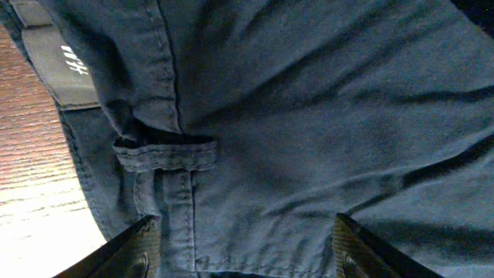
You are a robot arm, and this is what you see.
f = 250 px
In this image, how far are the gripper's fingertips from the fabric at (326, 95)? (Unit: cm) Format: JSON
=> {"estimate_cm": 7.6}
